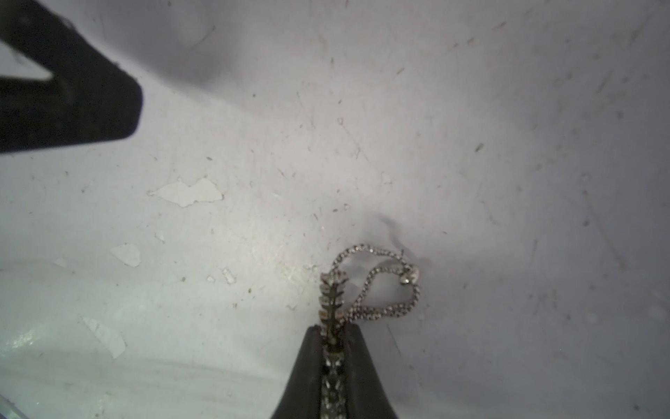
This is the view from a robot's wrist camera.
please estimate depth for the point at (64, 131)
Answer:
5.3 cm
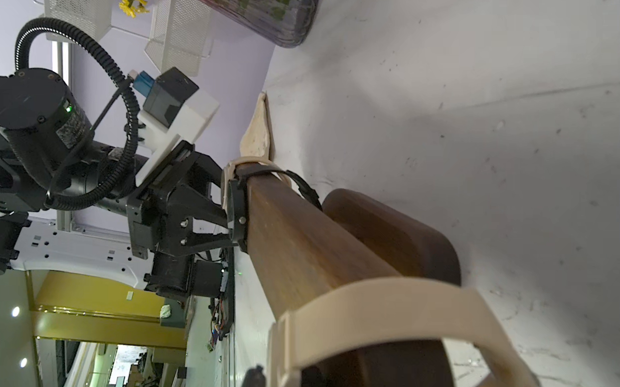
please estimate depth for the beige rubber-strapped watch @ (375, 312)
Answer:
7.6 cm
